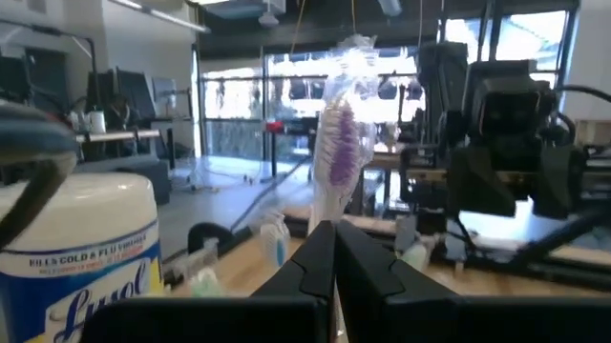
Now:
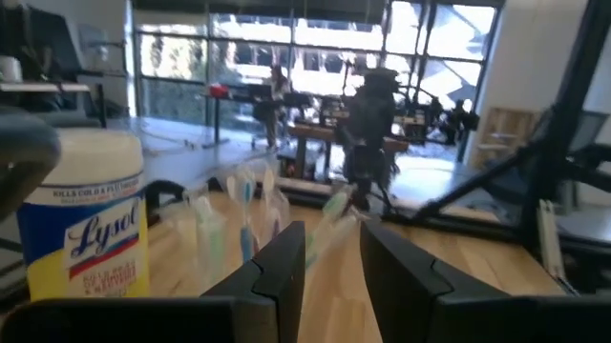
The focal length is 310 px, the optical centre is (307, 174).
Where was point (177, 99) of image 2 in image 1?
[237, 137]
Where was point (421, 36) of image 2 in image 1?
[484, 52]
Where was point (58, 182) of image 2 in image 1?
[35, 248]
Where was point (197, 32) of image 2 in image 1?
[254, 74]
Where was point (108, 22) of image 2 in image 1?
[177, 74]
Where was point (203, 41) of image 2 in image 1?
[260, 81]
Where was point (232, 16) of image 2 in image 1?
[286, 56]
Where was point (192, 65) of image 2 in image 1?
[251, 105]
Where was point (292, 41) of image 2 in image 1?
[344, 73]
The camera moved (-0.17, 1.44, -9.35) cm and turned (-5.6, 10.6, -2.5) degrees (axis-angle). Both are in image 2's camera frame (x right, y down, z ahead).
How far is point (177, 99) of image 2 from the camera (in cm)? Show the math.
In image 1: (237, 137)
Lens distortion: small
Corrected for the turn = (237, 137) rotated by (5.6, -10.6, 2.5) degrees = (174, 98)
Shift in x = 174 - 177 = -3 px, too small to triangulate
Depth: about 494.8 cm
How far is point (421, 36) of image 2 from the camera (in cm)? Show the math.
In image 1: (484, 52)
Lens distortion: small
Corrected for the turn = (484, 52) rotated by (5.6, -10.6, 2.5) degrees = (425, 34)
Shift in x = 425 - 421 = 4 px, too small to triangulate
Depth: about 402.4 cm
